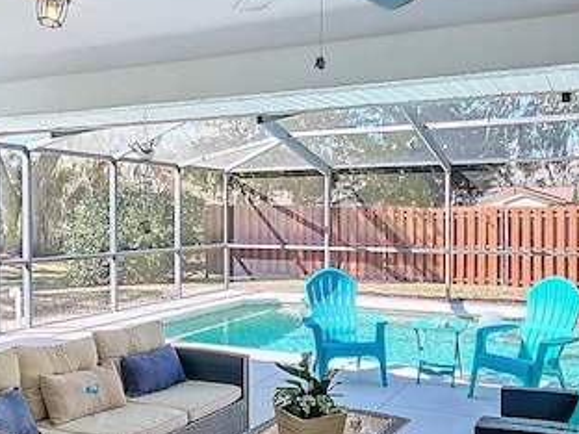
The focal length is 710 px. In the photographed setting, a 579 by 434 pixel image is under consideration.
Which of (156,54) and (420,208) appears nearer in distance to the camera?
(156,54)

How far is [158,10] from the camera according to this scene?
15.0 feet

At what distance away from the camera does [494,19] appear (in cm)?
426

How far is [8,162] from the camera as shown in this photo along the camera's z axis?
8191 mm

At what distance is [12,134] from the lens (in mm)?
6869

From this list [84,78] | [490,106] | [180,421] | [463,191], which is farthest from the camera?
[463,191]

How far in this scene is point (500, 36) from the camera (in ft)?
14.0

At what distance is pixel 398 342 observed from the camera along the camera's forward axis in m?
8.88

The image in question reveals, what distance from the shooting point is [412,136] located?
8892 mm

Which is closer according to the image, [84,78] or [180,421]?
[180,421]

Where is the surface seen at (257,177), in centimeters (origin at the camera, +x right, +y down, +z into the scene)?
(-55, -68, 1194)

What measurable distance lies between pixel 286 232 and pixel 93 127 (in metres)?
5.35

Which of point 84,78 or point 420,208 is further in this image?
point 420,208

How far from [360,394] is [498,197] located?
5221 mm

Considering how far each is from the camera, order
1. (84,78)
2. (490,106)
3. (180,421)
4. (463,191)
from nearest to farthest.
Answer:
(180,421)
(84,78)
(490,106)
(463,191)

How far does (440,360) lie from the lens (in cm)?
740

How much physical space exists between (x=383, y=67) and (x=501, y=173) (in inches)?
233

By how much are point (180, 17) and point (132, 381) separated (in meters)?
2.36

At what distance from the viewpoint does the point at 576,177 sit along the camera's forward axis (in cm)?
967

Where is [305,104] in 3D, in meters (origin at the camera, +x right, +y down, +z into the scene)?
(0.12, -0.88, 5.50)

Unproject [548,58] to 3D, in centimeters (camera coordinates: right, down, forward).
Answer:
(151, -93, 414)

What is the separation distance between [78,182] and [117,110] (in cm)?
392

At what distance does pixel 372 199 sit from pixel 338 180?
625 millimetres
